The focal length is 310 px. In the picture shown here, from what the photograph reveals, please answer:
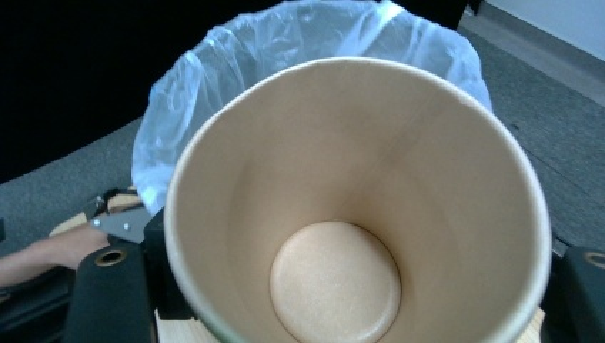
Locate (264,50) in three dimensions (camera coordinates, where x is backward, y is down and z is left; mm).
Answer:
(-287, -112, 35)

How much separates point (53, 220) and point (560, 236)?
1924 millimetres

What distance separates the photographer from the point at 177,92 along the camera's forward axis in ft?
0.781

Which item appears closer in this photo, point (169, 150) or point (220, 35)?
point (169, 150)

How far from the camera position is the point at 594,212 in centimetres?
102.7

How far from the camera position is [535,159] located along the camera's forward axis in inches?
45.45

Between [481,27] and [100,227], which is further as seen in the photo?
[481,27]

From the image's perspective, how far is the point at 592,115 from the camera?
1.223m

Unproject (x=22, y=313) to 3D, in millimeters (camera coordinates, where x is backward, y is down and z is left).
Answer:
(-396, 182, 358)

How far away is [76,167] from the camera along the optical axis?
1.457m

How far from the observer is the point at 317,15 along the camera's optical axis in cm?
28.1

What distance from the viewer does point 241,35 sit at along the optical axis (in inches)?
10.85

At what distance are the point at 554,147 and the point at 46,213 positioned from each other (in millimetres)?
2093

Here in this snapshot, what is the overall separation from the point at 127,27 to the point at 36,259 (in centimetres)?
49.4

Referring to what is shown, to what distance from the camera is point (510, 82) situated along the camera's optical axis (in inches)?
53.84

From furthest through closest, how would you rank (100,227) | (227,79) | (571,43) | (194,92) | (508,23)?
(508,23) → (571,43) → (100,227) → (227,79) → (194,92)

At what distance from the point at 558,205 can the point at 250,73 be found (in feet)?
4.017

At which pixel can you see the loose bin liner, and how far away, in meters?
(300,36), 0.290 meters
